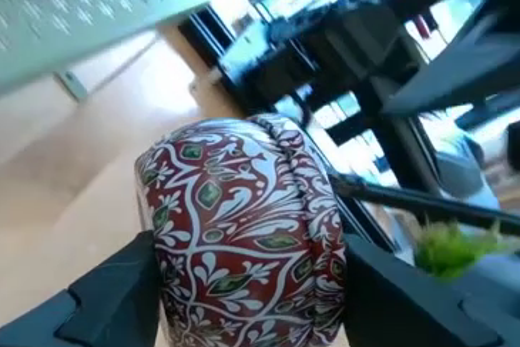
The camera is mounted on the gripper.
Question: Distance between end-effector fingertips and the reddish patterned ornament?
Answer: 20 mm.

